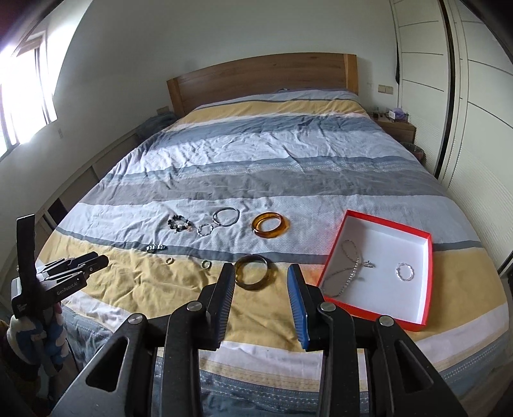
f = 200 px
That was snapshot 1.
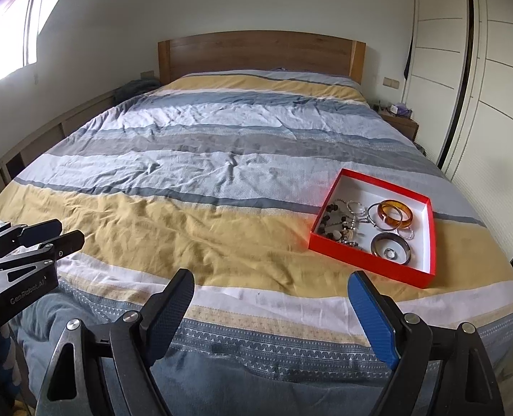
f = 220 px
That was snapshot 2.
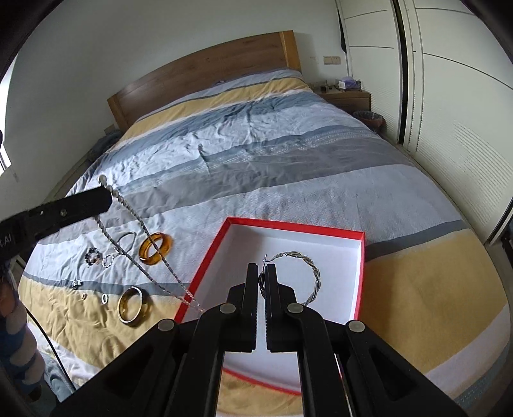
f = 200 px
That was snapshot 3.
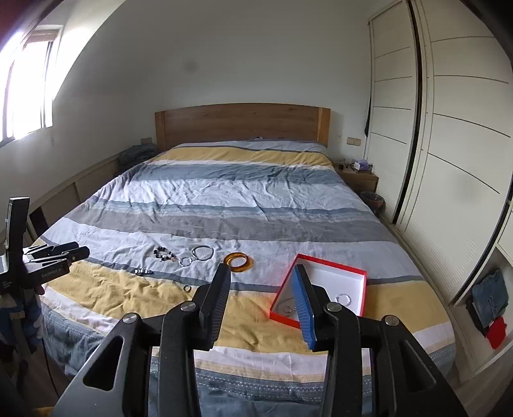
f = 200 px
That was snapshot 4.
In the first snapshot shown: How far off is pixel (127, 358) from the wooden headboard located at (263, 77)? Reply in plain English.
They're about 1945 mm apart.
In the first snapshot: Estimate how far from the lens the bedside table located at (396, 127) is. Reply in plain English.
I'd estimate 1273 mm.
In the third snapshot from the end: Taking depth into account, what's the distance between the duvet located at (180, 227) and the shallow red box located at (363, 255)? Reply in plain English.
293 mm
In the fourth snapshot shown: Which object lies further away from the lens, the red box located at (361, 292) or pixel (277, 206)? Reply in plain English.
pixel (277, 206)
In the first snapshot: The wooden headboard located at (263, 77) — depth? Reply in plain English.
I'd estimate 1463 mm.
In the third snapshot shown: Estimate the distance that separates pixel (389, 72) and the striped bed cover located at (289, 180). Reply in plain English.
My estimate is 1307 mm.
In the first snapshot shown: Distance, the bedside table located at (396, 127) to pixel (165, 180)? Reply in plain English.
Just about 1760 mm.
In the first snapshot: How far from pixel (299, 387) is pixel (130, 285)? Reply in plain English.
About 400 mm.
